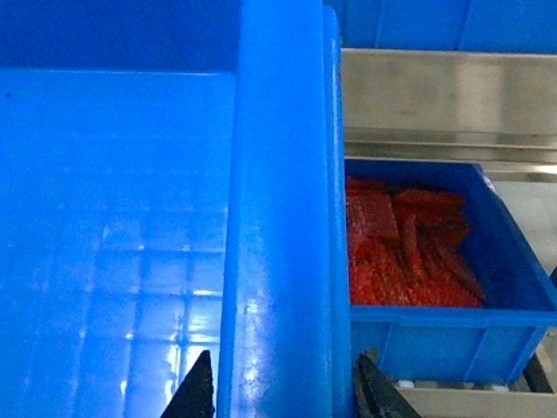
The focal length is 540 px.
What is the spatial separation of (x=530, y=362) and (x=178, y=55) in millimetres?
904

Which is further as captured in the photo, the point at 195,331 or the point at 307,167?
the point at 195,331

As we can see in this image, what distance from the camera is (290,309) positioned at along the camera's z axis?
0.080 meters

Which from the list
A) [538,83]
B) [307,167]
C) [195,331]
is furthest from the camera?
[538,83]

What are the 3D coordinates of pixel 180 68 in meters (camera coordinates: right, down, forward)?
(-0.053, -0.076, 0.289)

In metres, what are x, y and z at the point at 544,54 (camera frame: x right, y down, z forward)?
(0.224, -0.131, 0.481)

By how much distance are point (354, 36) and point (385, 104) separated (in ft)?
0.220

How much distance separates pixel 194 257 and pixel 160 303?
0.027 meters

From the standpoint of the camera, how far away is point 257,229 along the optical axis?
8.5 centimetres

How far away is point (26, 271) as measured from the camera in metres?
0.238

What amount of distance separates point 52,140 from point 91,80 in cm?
4.2

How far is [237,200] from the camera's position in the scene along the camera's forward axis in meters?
0.086

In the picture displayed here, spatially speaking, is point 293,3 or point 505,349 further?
point 505,349

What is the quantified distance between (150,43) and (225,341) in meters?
0.235

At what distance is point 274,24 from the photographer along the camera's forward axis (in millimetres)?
103

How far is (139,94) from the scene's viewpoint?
28.4 cm

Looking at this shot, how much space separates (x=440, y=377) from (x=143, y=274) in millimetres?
742

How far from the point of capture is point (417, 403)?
0.868 m

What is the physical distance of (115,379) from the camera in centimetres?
21.6

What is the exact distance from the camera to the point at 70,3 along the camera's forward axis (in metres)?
0.255

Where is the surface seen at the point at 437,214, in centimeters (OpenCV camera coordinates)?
(28.3, 1.2, 98.5)

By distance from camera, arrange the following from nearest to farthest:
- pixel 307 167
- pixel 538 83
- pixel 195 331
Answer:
1. pixel 307 167
2. pixel 195 331
3. pixel 538 83

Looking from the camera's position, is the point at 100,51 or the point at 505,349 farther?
the point at 505,349
